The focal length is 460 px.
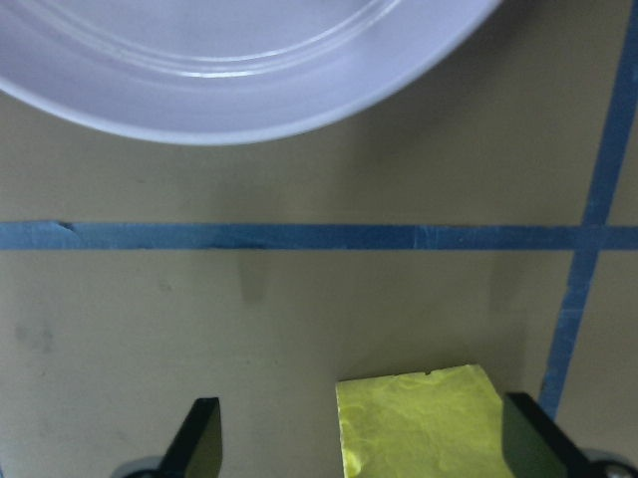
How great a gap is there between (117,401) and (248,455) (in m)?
0.06

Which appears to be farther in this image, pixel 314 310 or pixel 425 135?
pixel 314 310

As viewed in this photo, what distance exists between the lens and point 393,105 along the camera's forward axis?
0.15 metres

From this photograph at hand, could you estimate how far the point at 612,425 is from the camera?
20.8 cm

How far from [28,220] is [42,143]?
0.03 meters

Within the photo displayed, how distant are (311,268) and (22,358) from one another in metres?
0.12

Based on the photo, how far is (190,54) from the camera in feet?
0.44

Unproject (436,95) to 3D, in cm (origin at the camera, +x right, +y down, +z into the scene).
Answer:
(3.7, -4.6, 15.1)

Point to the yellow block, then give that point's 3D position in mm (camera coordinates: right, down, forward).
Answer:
(423,423), at (34, 65, 158)

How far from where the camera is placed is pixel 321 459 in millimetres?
205

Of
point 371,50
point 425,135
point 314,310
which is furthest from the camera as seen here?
point 314,310

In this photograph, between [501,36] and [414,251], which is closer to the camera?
[501,36]

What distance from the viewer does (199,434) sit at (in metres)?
0.12

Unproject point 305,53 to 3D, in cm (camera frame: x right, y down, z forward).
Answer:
(-0.6, -5.4, 13.5)

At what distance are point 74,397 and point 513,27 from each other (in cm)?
21.2

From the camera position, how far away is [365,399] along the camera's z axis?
174mm

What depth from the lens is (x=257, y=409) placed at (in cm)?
19.3

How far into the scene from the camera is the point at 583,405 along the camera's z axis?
20.2cm

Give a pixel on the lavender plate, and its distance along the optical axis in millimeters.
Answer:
(229,80), 135 millimeters
